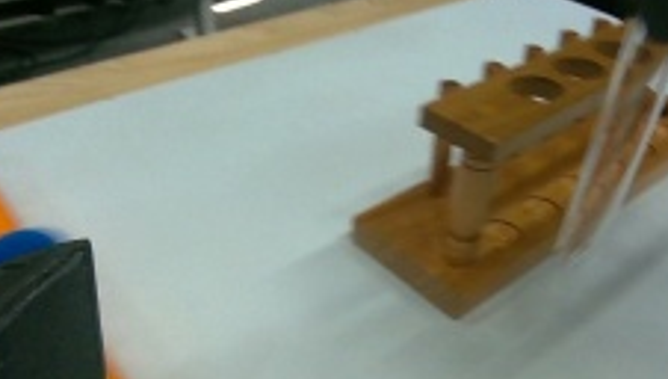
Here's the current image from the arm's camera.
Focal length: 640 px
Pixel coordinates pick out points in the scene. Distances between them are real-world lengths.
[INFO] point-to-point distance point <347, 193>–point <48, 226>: 0.15 meters
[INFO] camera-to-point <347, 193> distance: 0.34 meters
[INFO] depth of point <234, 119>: 0.40 meters
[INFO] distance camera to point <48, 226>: 0.31 meters
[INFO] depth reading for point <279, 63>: 0.46 meters
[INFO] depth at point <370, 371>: 0.24 meters
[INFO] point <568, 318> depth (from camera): 0.27 meters
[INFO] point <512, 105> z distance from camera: 0.24 meters
